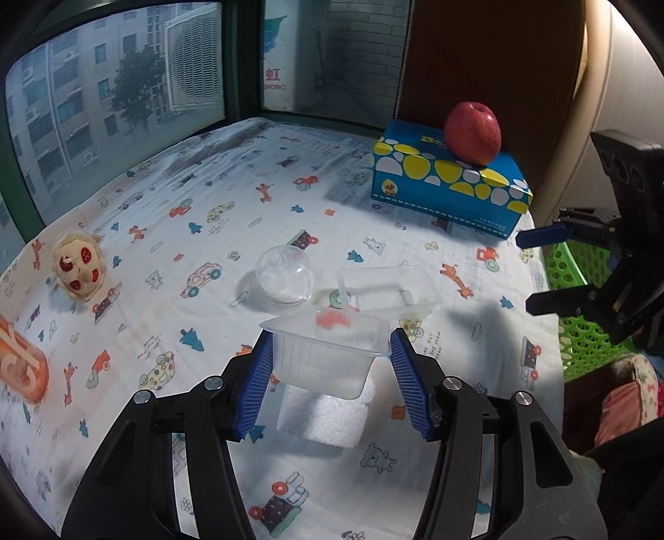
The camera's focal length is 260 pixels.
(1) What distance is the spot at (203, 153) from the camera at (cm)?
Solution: ~45.0 centimetres
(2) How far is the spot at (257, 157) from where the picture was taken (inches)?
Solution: ~17.6 inches
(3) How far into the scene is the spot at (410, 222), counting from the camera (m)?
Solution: ~0.329 metres
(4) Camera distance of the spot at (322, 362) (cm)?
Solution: ~10.1 centimetres
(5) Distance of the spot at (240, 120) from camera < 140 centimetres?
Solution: Yes
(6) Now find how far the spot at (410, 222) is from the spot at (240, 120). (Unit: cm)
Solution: ~58.7 centimetres
